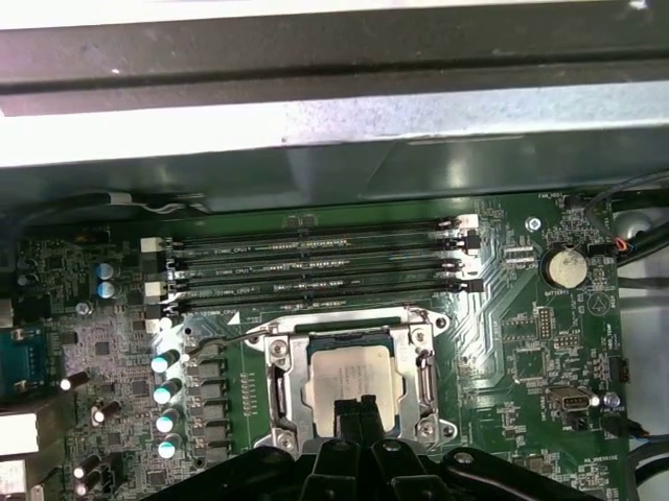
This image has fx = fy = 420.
[INFO] the point at [518, 355] depth: 21.2 centimeters
[INFO] the point at [465, 182] z distance from camera: 16.9 centimeters
[INFO] distance from camera to the point at [594, 205]: 20.9 centimeters
[INFO] camera-to-point at [36, 257] distance: 20.2 centimeters
[INFO] the point at [89, 457] distance from lens: 19.9 centimeters
